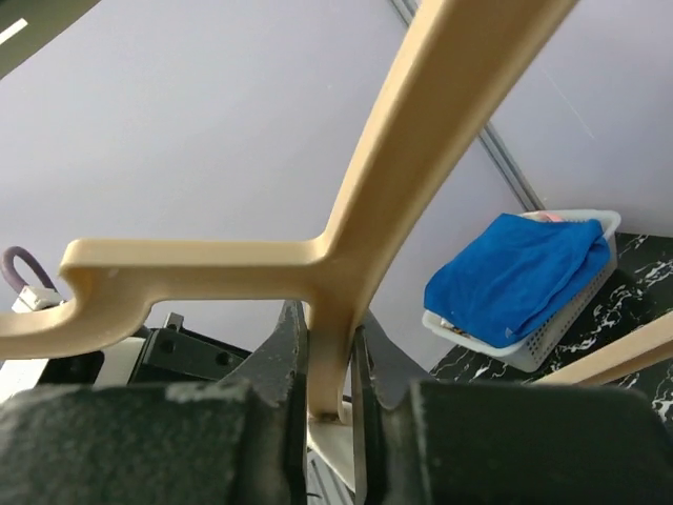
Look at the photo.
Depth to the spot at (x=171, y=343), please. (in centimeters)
23.5cm

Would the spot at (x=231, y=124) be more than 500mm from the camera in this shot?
yes

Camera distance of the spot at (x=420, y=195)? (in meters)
0.083m

